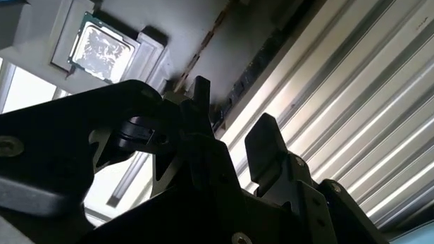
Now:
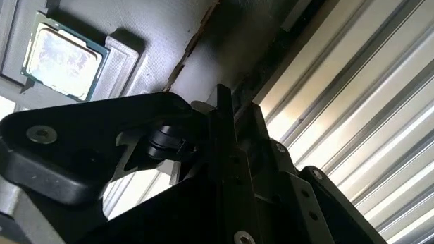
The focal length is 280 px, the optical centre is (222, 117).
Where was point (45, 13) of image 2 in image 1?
[91, 14]
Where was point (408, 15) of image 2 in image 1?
[377, 19]
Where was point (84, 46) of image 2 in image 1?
[120, 39]
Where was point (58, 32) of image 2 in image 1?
[101, 28]
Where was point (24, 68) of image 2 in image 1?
[70, 57]
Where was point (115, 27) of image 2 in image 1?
[145, 26]
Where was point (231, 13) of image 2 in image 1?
[237, 16]
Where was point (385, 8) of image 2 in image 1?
[359, 13]
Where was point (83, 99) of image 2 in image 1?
[117, 83]
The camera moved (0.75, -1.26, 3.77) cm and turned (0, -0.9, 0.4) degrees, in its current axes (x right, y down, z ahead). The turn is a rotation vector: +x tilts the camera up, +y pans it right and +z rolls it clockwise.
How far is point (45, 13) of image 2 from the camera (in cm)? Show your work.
Match in image 1: (91, 14)
Lens distortion: small
Corrected for the turn = (91, 14) rotated by (0, 0.9, -0.4) degrees = (96, 16)
Parallax in x = 96 - 45 = 51 px
Pixels from centre = 96 - 222 = -126 px
Depth = (focal length × move right - pixels from centre × move ahead) / parallax = (280 × 0.75 - (-126) × 3.77) / 51 = (210 - (-475.02)) / 51 = 685.02 / 51 = 13.4 cm
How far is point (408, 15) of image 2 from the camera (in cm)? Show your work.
Match in image 1: (377, 19)
Lens distortion: small
Corrected for the turn = (377, 19) rotated by (0, 0.9, -0.4) degrees = (382, 17)
Parallax in x = 382 - 408 = -26 px
Pixels from centre = 382 - 222 = 160 px
Depth = (focal length × move right - pixels from centre × move ahead) / parallax = (280 × 0.75 - 160 × 3.77) / (-26) = (210 - 603.2) / (-26) = -393.2 / (-26) = 15.1 cm
